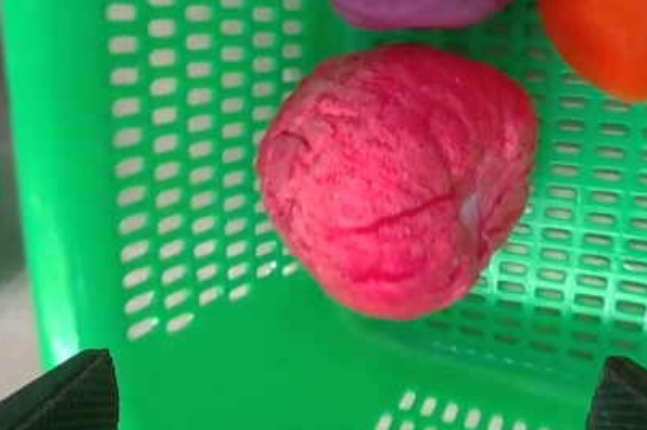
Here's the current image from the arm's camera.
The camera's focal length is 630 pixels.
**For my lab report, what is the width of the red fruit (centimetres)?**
6.8

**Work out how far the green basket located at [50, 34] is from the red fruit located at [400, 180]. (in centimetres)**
7.9

